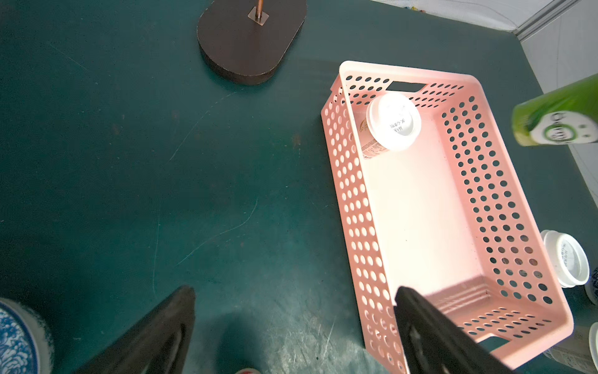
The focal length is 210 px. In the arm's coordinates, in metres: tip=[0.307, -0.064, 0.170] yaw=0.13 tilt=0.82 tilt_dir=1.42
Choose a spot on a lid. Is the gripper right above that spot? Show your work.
Lid: pixel (393, 117)
Spot straight below the gripper: (255, 271)
Error right in the image ≈ 0.155 m
Error up in the image ≈ 0.171 m
Image right, in the arm's axes = (cos(yaw), sin(yaw)) = (cos(0.13), sin(0.13)) = (0.992, 0.130)
Image up, in the arm's axes = (-sin(yaw), cos(yaw)) = (-0.130, 0.992)
Move = error right × image right + error up × image up = 0.155 × (0.992, 0.130) + 0.171 × (-0.130, 0.992) = (0.132, 0.190) m
Goal = tip + move = (0.307, -0.064) + (0.132, 0.190) = (0.439, 0.126) m
Distance to move = √(0.132² + 0.190²) = 0.231 m
Lined up (within 0.02 m)? 0.231 ≥ 0.02, so no
